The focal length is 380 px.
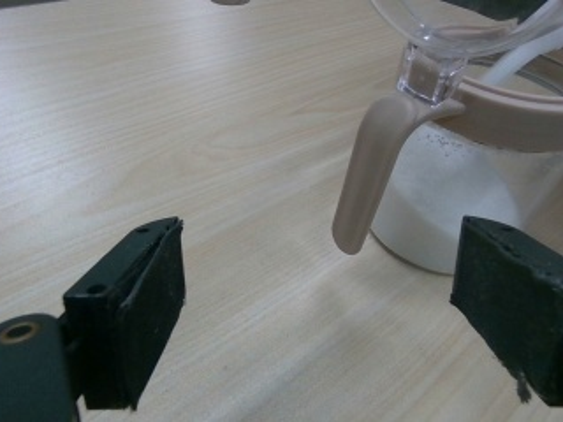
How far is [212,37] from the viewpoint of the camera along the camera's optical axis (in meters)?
0.38

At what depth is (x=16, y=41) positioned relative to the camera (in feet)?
1.14

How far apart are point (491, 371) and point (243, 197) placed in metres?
0.14

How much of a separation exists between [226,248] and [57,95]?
0.20 meters

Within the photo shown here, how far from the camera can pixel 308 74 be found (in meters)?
0.34

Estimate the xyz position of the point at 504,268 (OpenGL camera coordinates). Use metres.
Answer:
(0.046, -0.012, -0.077)

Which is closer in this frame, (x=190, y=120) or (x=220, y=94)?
(x=190, y=120)

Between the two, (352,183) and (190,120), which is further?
(190,120)

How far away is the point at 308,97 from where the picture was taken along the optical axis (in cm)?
30.5

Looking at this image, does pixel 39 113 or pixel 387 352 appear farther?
pixel 39 113

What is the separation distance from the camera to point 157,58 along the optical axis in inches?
13.34

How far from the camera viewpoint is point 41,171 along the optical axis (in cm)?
22.4

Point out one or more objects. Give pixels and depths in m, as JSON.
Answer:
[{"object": "jar", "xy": [481, 192], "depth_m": 0.152}]

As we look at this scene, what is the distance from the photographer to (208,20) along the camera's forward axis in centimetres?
41.5

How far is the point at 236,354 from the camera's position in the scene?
15.4 centimetres

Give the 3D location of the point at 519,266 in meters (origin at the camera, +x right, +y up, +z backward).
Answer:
(0.046, -0.011, -0.073)

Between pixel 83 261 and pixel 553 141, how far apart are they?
0.20 m

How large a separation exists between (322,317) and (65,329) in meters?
0.12
